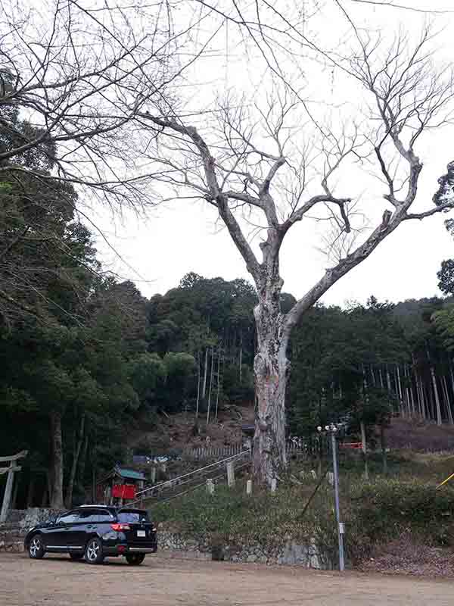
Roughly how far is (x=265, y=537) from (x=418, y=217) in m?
11.4

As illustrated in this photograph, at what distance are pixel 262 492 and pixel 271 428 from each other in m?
1.90

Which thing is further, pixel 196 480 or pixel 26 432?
pixel 196 480

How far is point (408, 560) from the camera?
11.6 m

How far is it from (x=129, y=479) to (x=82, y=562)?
20636 millimetres

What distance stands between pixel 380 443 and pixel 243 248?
89.9ft

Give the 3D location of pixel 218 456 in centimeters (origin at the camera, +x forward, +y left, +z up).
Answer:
(4203, 66, -1169)

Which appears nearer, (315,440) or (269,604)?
(269,604)

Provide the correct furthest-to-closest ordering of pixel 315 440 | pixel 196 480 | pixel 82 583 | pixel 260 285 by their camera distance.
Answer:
pixel 315 440, pixel 196 480, pixel 260 285, pixel 82 583

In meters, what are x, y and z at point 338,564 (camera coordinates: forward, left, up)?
(11.75, -2.38, -5.57)

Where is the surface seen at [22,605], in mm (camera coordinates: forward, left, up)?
(5410, 2010, -2968)

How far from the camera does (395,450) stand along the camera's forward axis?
38469 millimetres

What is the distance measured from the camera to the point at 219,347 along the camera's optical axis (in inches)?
2692

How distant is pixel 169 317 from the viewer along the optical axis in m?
63.8

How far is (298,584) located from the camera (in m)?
8.90

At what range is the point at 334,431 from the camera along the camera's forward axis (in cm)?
1231

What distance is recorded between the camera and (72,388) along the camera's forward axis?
842 inches

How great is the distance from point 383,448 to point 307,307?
1803cm

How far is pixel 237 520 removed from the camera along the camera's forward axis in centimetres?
1402

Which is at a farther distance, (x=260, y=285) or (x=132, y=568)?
(x=260, y=285)

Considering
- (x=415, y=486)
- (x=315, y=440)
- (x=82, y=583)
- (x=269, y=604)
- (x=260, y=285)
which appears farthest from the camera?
(x=315, y=440)

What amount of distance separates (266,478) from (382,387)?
72.8 ft

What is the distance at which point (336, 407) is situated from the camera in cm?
3538
